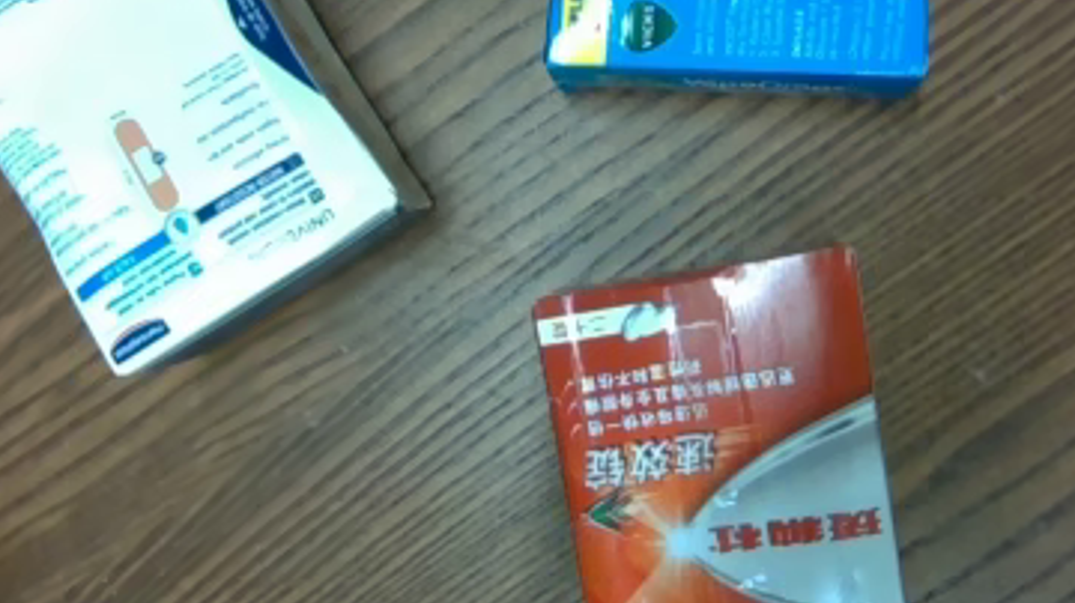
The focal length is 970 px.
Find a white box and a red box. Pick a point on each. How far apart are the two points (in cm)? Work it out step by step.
White box: at (111, 22), depth ≈ 22.0 cm
Red box: at (709, 365), depth ≈ 21.3 cm
Offset in the image plane ≈ 15.6 cm
Depth offset = 22.0 − 21.3 = 0.7 cm
Distance = √(offset in the image plane² + depth offset²) = √(15.6² + 0.7²) = 15.6 cm
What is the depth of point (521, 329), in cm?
24.9
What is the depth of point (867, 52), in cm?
20.4
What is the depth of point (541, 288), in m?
0.247
